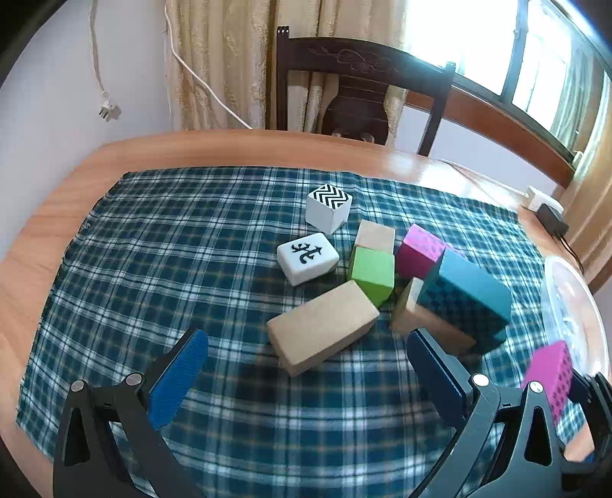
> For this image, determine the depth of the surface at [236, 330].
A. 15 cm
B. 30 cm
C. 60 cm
A
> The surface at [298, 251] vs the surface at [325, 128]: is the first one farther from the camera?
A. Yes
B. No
B
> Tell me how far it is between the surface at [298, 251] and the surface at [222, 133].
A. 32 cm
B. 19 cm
A
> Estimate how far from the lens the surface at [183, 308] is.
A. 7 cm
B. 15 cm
B
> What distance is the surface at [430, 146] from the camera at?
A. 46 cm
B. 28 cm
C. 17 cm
A
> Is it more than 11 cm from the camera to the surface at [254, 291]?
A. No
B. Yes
B
